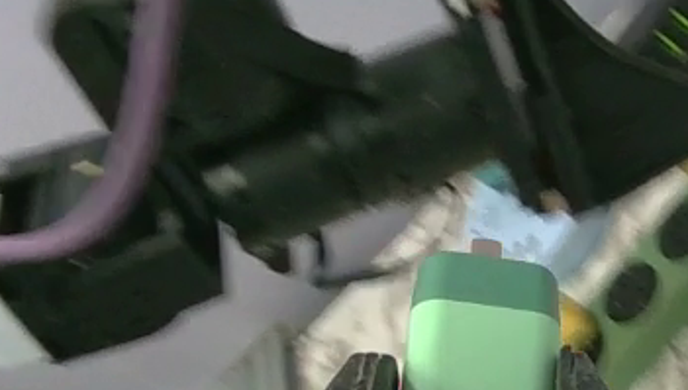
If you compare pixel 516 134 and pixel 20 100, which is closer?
pixel 516 134

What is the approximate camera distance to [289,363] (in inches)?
30.66

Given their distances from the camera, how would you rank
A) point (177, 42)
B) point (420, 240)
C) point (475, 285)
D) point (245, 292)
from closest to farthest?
1. point (475, 285)
2. point (177, 42)
3. point (420, 240)
4. point (245, 292)

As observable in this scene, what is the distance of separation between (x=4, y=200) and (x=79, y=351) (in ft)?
0.204

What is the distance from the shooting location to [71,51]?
291 mm

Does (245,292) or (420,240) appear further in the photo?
(245,292)

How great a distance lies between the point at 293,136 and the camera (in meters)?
0.319

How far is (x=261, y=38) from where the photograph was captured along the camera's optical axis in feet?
0.964

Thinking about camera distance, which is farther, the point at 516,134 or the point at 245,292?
the point at 245,292

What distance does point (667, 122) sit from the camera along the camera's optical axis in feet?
1.020

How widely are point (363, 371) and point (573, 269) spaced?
41.0cm

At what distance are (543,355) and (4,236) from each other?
24.8cm

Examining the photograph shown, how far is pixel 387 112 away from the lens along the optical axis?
1.026 feet

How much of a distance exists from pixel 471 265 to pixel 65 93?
1.804ft

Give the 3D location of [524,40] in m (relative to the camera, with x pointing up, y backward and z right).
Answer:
(0.054, -0.293, 0.063)

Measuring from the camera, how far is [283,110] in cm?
31.6

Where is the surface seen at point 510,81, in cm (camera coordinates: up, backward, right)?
(4.0, -29.9, 5.9)

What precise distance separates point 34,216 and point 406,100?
143mm

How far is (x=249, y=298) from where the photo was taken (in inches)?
31.41

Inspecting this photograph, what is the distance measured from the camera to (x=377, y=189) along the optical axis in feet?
1.063

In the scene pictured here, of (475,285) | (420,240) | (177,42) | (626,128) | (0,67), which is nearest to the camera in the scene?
(475,285)

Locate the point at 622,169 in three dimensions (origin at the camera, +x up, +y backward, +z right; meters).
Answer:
(0.010, -0.314, 0.106)

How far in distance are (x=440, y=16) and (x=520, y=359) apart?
52.6 cm
